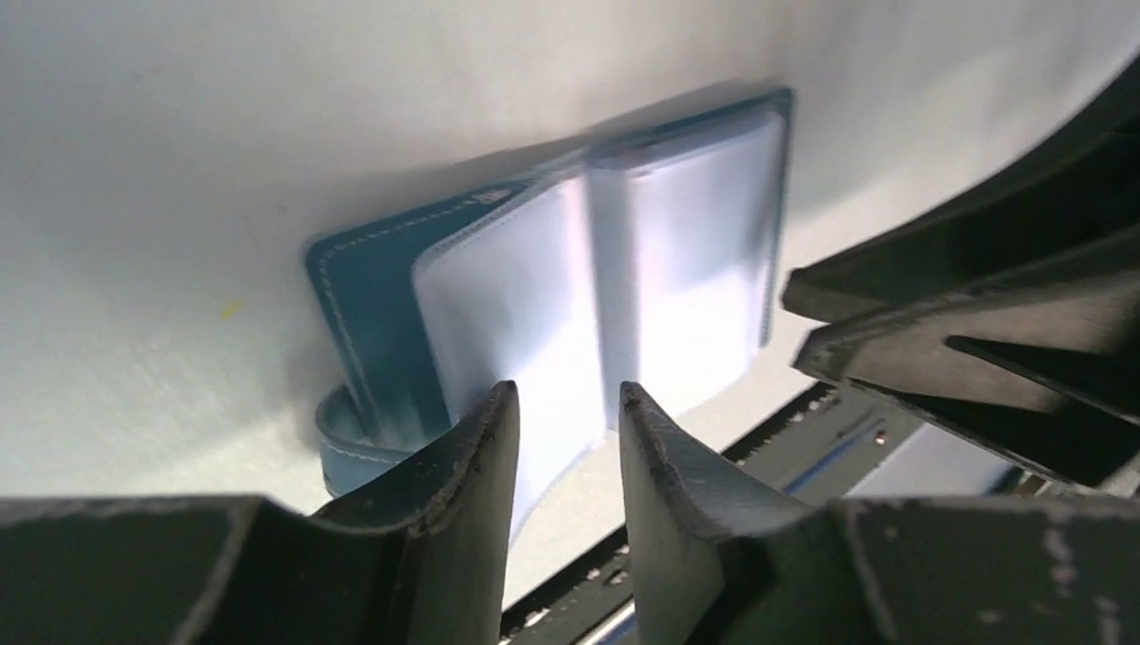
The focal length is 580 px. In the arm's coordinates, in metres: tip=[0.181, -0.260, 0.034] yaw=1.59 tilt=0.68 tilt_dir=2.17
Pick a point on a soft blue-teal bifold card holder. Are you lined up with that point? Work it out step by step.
Soft blue-teal bifold card holder: at (576, 281)
Going straight down, the gripper lands at: (528, 359)
Error right in the picture ≈ 0.019 m
Error up in the picture ≈ 0.017 m
Picture right, in the arm's axes = (cos(yaw), sin(yaw)) = (cos(1.59), sin(1.59)) = (-0.019, 1.000)
Picture up, in the arm's axes = (-sin(yaw), cos(yaw)) = (-1.000, -0.019)
Move = error right × picture right + error up × picture up = 0.019 × (-0.019, 1.000) + 0.017 × (-1.000, -0.019) = (-0.017, 0.019) m
New position = tip + move = (0.181, -0.260) + (-0.017, 0.019) = (0.164, -0.241) m
Length of the move = √((-0.017)² + 0.019²) = 0.025 m
Lined up (within 0.02 m)? 0.025 ≥ 0.02, so no
